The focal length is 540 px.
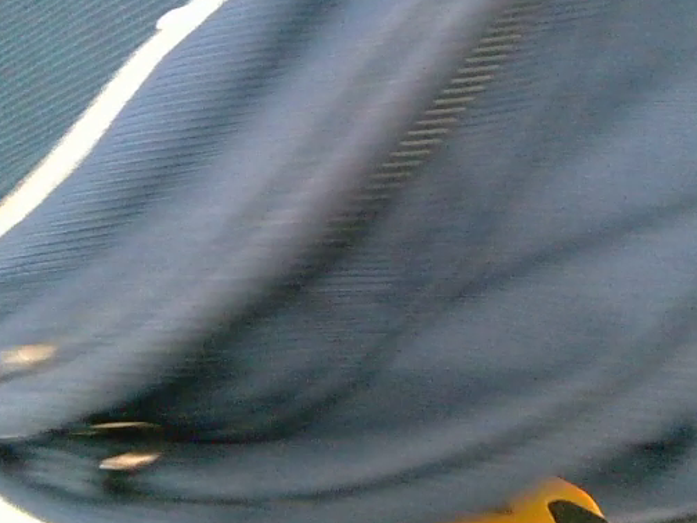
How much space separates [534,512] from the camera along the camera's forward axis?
6.1 centimetres

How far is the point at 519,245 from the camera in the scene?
0.321 feet

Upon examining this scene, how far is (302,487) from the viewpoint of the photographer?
0.073m

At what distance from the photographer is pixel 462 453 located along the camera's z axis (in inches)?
2.98

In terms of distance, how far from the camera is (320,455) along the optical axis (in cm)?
7.6

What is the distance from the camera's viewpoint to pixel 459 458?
0.244 feet
